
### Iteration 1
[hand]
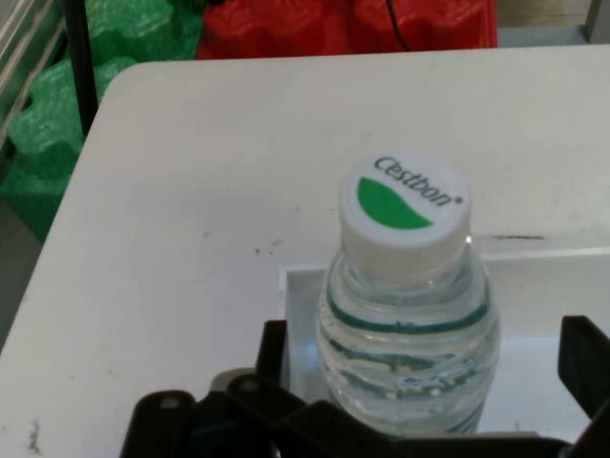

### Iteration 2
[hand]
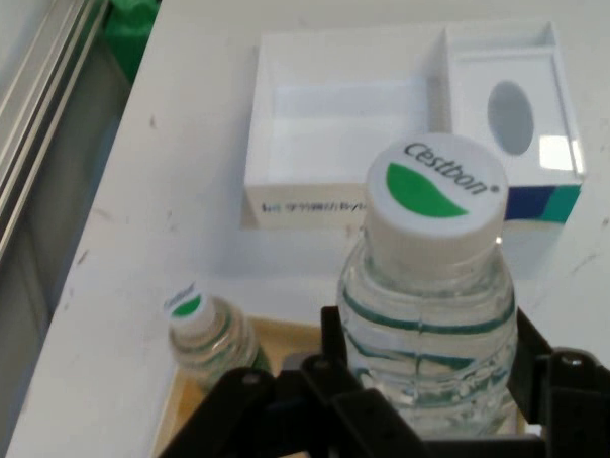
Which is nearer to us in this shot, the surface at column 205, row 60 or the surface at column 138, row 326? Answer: surface at column 138, row 326
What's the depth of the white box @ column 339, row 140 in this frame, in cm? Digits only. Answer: 67.0
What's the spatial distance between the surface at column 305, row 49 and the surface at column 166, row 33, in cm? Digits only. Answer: 22.4
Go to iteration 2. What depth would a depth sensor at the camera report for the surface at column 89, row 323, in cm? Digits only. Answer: 60.1
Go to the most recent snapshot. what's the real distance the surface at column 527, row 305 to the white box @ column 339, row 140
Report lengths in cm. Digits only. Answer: 26.1
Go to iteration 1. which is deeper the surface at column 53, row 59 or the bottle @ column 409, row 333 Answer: surface at column 53, row 59
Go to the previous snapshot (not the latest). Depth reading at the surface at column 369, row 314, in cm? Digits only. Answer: 16.7
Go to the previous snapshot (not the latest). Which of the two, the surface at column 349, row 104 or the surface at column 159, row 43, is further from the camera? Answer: surface at column 159, row 43
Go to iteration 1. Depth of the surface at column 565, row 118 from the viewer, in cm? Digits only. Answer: 40.6
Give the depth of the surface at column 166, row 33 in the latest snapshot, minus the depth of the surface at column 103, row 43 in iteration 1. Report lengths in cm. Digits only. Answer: 17.3
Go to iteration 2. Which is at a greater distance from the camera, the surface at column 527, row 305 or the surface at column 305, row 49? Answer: surface at column 305, row 49
